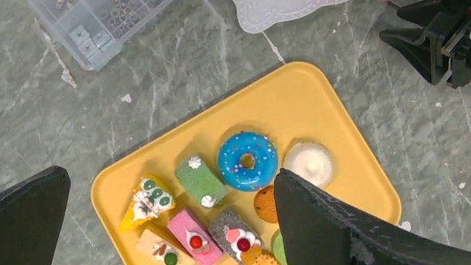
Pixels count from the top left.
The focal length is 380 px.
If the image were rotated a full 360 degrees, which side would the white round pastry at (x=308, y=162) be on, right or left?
right
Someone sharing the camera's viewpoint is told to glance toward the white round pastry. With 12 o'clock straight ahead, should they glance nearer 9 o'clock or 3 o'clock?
3 o'clock
